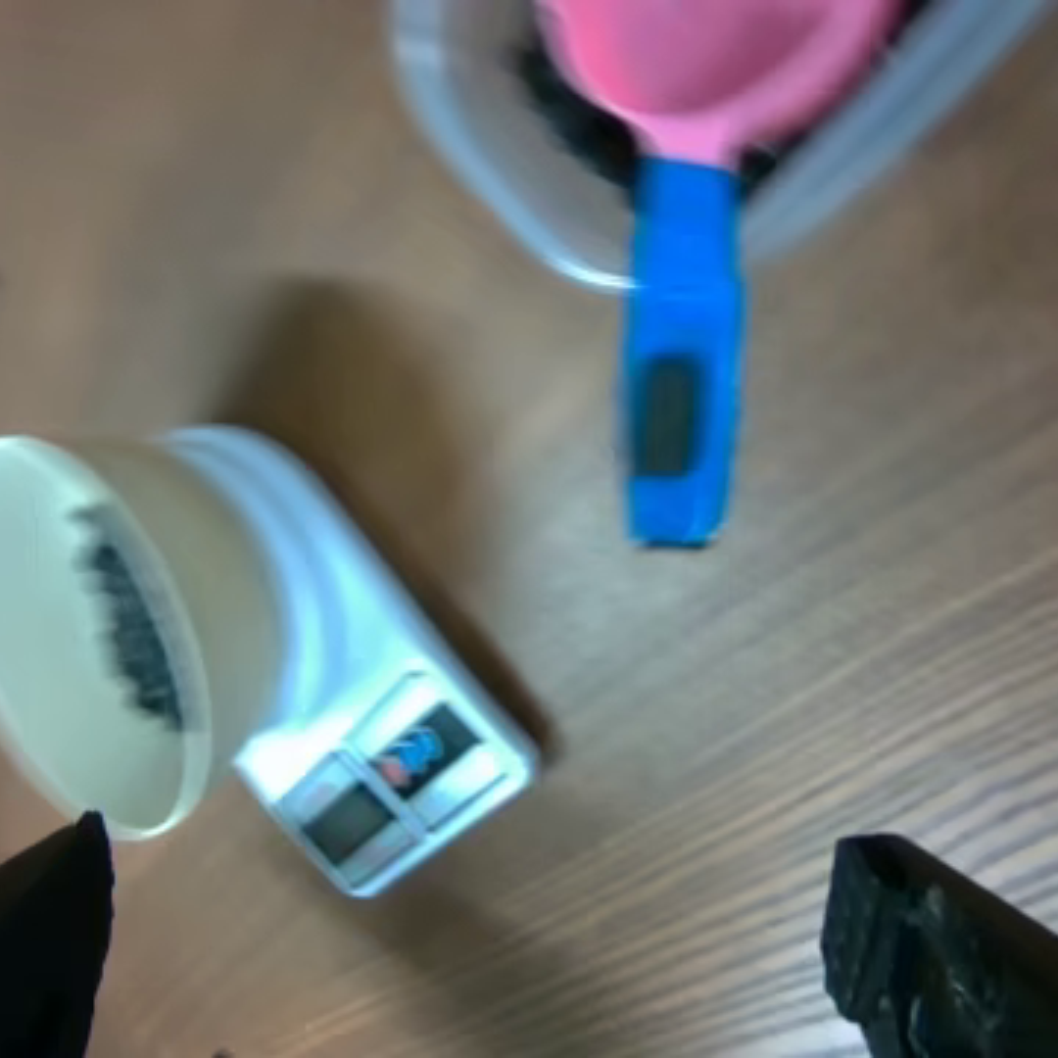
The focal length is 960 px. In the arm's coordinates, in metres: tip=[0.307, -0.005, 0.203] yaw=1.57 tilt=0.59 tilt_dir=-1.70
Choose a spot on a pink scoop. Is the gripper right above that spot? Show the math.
Pink scoop: at (718, 72)
Going straight down, the gripper lands at: (919, 425)
Gap right in the image ~ -0.042 m
Gap up in the image ~ 0.086 m
Image right, in the arm's axes = (cos(yaw), sin(yaw)) = (cos(1.57), sin(1.57)) = (0.001, 1.000)
Image up, in the arm's axes = (-sin(yaw), cos(yaw)) = (-1.000, 0.001)
Move = gap right * image right + gap up * image up = -0.042 * (0.001, 1.000) + 0.086 * (-1.000, 0.001) = (-0.086, -0.042) m
Goal = tip + move = (0.307, -0.005) + (-0.086, -0.042) = (0.221, -0.047) m
Distance to move = sqrt((-0.086)**2 + (-0.042)**2) = 0.096 m
Lined up (within 0.02 m)? 0.096 >= 0.02, so no
